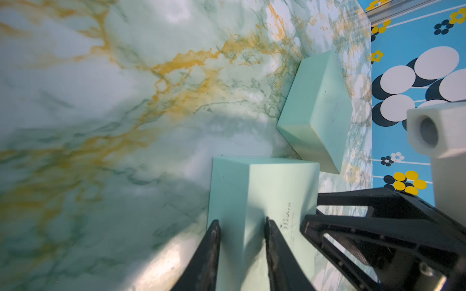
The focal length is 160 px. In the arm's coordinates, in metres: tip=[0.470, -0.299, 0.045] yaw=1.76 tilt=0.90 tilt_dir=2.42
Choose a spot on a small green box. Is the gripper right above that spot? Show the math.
Small green box: pixel (272, 191)
Spot straight below the gripper: (237, 231)
Gap right in the image: about 0.019 m
Gap up in the image: about 0.020 m
Image right, in the arm's axes = (cos(yaw), sin(yaw)) = (cos(1.76), sin(1.76)) = (-0.188, 0.982)
Image up, in the arm's axes = (-sin(yaw), cos(yaw)) = (-0.982, -0.188)
Move = gap right * image right + gap up * image up = 0.019 * (-0.188, 0.982) + 0.020 * (-0.982, -0.188) = (-0.023, 0.015) m
Goal = tip + move = (0.470, -0.299) + (-0.023, 0.015) = (0.447, -0.284) m
Length of the move = sqrt((-0.023)^2 + 0.015^2) = 0.027 m
Lined up (within 0.02 m)? 0.027 >= 0.02, so no
